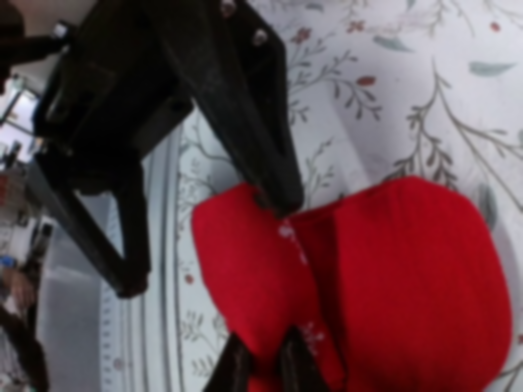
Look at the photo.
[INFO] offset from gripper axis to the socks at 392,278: Right by 1.7 in and up by 1.0 in
